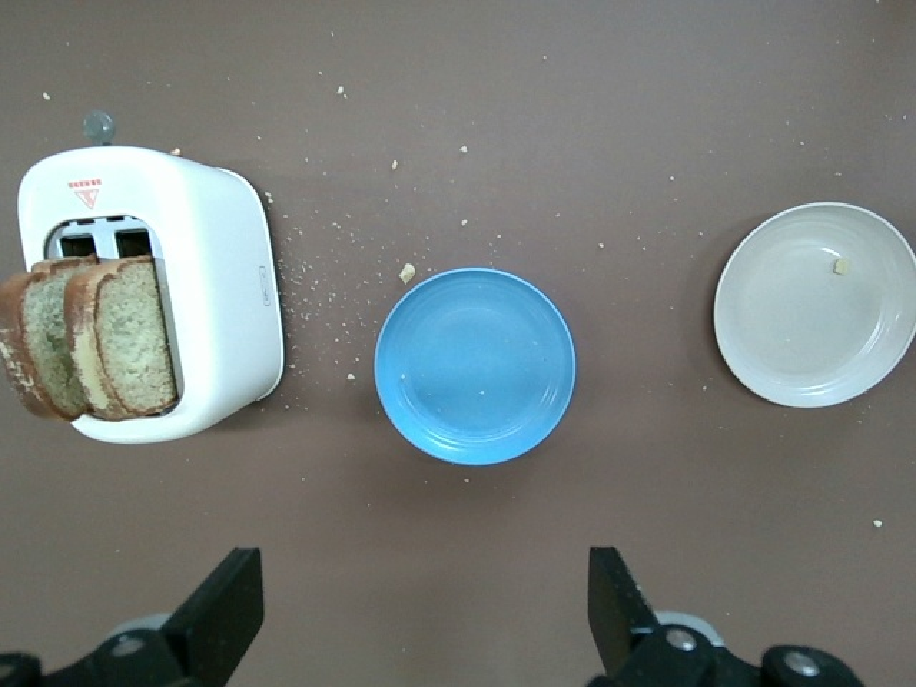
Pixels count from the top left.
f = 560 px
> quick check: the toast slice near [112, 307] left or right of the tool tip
left
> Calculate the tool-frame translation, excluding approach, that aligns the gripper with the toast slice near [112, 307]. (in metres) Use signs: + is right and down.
(-0.216, -0.073)
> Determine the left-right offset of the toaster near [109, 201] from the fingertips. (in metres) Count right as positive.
-0.243
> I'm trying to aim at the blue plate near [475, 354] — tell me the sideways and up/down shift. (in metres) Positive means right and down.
(0.023, -0.023)
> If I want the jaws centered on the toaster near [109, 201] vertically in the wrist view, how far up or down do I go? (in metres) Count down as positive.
-0.148
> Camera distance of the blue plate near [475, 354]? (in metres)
0.563
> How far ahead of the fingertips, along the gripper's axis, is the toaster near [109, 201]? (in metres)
0.242
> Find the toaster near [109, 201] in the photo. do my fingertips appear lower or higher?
lower
